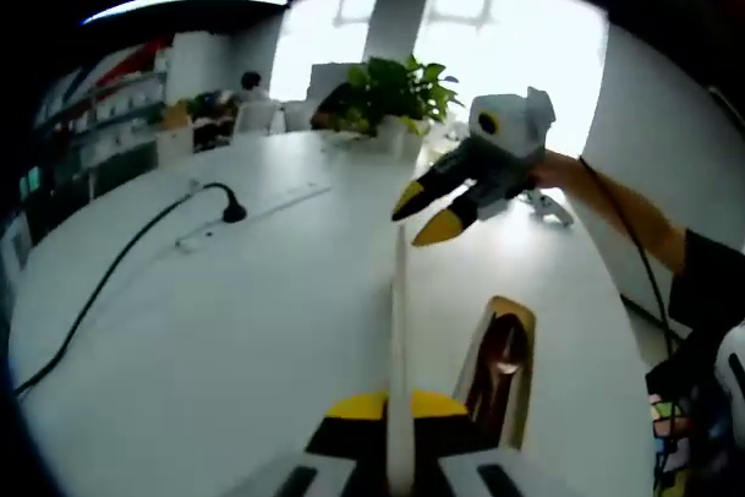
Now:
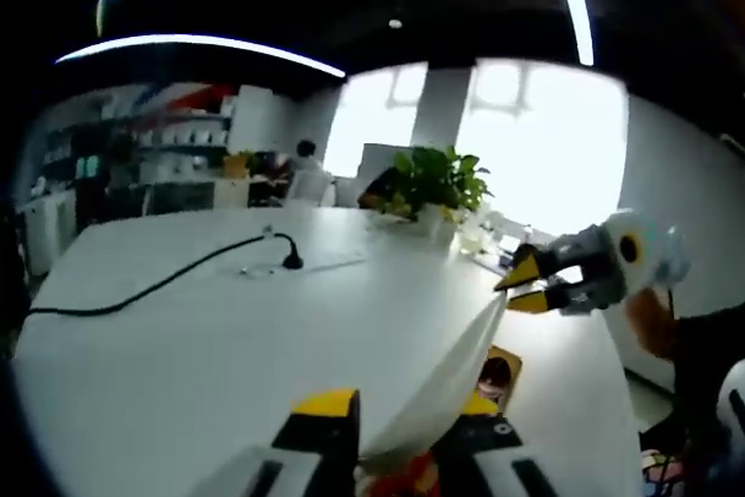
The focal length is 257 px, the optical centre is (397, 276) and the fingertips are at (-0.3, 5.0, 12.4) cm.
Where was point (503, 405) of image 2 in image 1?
[524, 379]
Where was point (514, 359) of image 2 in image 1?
[524, 312]
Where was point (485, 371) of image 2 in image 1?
[494, 334]
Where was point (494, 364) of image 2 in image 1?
[508, 329]
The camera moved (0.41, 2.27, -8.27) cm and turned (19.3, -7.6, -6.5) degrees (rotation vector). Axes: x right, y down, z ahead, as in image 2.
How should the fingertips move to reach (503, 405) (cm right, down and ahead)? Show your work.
Match in image 1: (524, 379)
Lens distortion: large, but it mostly cancels out here
Without the rotation = (524, 379) rotated by (-19.3, 7.6, 6.5) degrees = (588, 541)
Parallax in y = 541 - 405 = 136 px
Pixels from centre = 541 - 276 = 265 px
Depth = (focal length * move down - pixels from centre * move ahead) / parallax = (257 * 2.27 - 265 * (-8.27)) / 136 = (583.39 - (-2191.55)) / 136 = 2774.94 / 136 = 20.4 cm
Right of the camera: about 10.0 cm
Down from the camera: about 12.1 cm
Offset = (right, down, depth) - fingertips = (10.0, 12.1, 20.4) - (-0.3, 5.0, 12.4) = (10.3, 7.1, 8.0) cm
Between the fingers? no
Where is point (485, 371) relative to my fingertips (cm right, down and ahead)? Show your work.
Match in image 1: (494, 334)
Lens distortion: small
Without the rotation = (494, 334) rotated by (-19.3, 7.6, 6.5) degrees = (541, 461)
Parallax in y = 461 - 371 = 90 px
Pixels from centre = 461 - 276 = 185 px
Depth = (focal length * move down - pixels from centre * move ahead) / parallax = (257 * 2.27 - 185 * (-8.27)) / 90 = (583.39 - (-1529.95)) / 90 = 2113.34 / 90 = 23.5 cm
Right of the camera: about 8.8 cm
Down from the camera: about 9.5 cm
Offset = (right, down, depth) - fingertips = (8.8, 9.5, 23.5) - (-0.3, 5.0, 12.4) = (9.1, 4.5, 11.1) cm
Between the fingers? no
